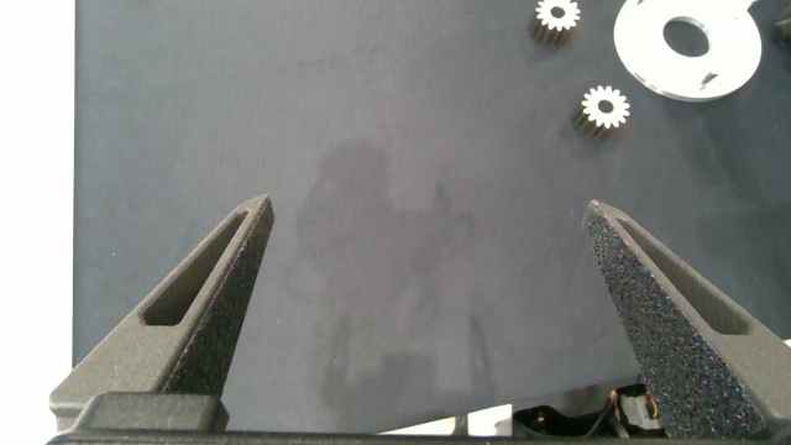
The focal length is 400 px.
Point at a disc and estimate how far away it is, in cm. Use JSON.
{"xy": [643, 50], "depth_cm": 39.4}
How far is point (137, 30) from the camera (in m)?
0.406
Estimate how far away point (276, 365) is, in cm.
32.3
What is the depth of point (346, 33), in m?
0.407
